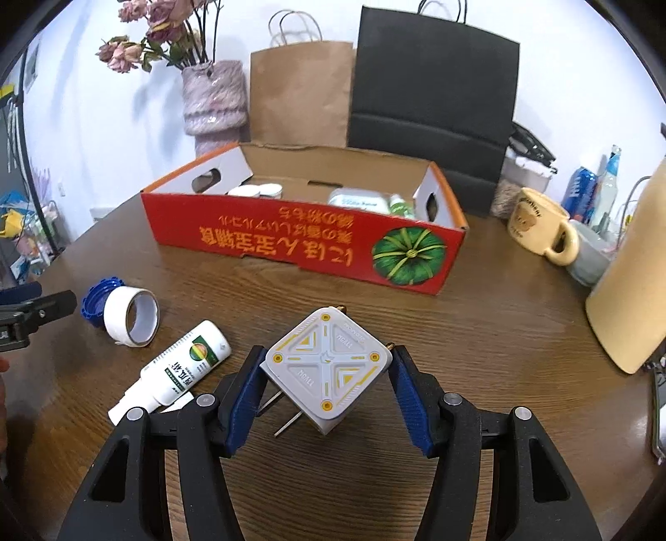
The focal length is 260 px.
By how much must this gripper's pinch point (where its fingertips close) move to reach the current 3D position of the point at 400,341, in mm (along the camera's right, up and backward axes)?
(51, -7, -50)

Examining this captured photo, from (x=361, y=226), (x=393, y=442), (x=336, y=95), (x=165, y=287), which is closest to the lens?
(x=393, y=442)

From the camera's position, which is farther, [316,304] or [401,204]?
[401,204]

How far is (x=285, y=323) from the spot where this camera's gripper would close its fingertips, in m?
0.067

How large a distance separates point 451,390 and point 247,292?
176 millimetres

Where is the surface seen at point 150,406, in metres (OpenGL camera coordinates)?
(-0.105, -0.073, -0.110)

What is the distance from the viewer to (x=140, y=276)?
0.216 meters

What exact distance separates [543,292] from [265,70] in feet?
1.855

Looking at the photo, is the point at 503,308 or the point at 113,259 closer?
the point at 503,308

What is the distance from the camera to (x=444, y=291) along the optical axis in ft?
0.727

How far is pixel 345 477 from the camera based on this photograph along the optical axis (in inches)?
4.23

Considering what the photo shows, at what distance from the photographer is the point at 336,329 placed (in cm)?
10.5

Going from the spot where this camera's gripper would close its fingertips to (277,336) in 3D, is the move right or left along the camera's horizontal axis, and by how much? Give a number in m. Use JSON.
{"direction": "left", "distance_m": 0.038}

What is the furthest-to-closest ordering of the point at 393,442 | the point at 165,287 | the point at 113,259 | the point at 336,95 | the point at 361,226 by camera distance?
the point at 336,95 > the point at 113,259 > the point at 165,287 > the point at 361,226 > the point at 393,442

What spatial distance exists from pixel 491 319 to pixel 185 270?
0.966ft

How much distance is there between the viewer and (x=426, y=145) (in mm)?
326

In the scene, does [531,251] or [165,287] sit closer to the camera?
[165,287]

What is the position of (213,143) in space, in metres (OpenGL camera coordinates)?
(-0.222, 0.265, -0.402)

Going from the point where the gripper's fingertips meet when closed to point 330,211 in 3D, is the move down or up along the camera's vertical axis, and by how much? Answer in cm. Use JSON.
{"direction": "up", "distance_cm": 8.9}

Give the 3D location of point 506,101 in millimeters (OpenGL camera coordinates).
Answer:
(262, 267, -236)

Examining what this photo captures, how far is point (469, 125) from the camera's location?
28.4 cm

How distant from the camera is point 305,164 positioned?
380 mm

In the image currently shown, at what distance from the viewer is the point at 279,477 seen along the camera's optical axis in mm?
105

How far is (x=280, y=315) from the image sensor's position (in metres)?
0.193

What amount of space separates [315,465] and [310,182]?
392 mm

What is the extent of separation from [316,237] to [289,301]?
0.055 m

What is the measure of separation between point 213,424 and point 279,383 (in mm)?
31
